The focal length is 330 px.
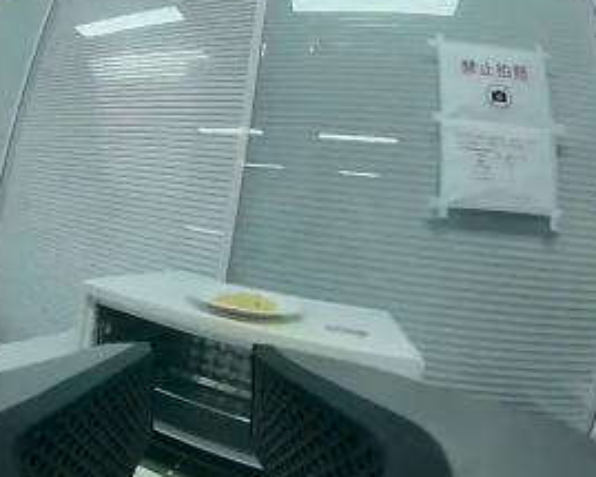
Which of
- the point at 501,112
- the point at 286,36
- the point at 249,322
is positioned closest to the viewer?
the point at 249,322

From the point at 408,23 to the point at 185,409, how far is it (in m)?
1.042

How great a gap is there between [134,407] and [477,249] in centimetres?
87.2

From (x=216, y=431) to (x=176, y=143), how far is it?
0.786m

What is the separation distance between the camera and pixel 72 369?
8.0 centimetres

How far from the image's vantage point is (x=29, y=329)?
96.1 cm

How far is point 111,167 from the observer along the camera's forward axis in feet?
3.094

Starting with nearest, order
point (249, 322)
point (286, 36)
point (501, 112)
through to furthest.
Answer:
point (249, 322) < point (501, 112) < point (286, 36)

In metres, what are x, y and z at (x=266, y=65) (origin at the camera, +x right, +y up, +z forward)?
(-0.071, 0.500, 0.896)

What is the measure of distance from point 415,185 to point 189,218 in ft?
1.972

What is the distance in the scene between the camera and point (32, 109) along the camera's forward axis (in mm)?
1011

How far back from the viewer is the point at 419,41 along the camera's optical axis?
0.843 metres

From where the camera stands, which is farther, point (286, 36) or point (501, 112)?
point (286, 36)

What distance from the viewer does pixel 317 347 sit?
33.5 centimetres

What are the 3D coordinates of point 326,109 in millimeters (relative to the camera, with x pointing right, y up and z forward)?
(87, 339, 871)

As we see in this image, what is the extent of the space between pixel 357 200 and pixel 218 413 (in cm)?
60.6

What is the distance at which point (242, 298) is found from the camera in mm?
421

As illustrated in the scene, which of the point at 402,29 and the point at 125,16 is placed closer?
the point at 402,29

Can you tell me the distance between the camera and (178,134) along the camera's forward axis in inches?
36.15

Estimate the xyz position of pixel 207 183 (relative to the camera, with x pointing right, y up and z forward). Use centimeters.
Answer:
(-25.0, 15.4, 90.0)

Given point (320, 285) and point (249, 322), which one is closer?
point (249, 322)

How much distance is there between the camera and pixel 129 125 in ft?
3.095

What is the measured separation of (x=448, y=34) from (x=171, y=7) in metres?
0.906
